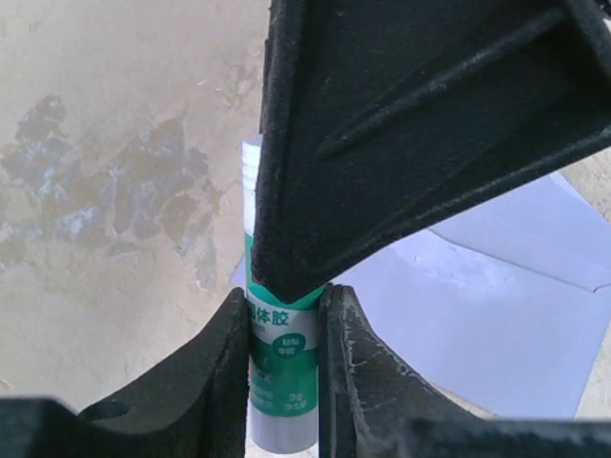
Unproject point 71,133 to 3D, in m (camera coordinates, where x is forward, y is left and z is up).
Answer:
(0.376, 0.154, 0.063)

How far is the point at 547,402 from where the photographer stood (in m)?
0.335

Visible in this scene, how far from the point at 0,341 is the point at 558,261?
1.136 feet

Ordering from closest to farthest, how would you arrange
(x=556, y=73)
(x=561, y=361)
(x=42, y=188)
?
(x=556, y=73) < (x=561, y=361) < (x=42, y=188)

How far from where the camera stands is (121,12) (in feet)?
1.287

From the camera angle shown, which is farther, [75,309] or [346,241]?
[75,309]

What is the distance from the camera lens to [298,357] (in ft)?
0.451

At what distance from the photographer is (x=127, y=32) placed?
0.389 metres

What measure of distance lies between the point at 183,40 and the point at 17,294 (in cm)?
19.6

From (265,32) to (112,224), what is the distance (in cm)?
16.5

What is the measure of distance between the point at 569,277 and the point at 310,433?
25.6cm

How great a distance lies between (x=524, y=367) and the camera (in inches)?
13.31

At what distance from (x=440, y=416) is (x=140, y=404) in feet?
0.129

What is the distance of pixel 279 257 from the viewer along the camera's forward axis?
109 millimetres

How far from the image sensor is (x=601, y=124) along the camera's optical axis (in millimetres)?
90

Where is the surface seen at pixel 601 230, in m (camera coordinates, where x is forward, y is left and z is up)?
(0.351, -0.188, -0.001)

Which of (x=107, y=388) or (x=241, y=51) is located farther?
(x=241, y=51)

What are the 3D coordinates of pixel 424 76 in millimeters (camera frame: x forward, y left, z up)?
(92, -20, 25)

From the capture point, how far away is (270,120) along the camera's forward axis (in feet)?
0.310

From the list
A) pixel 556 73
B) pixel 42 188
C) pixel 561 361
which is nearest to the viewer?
pixel 556 73

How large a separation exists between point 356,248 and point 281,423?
0.202ft

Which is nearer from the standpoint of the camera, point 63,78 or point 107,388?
point 107,388

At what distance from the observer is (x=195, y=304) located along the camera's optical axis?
352 millimetres
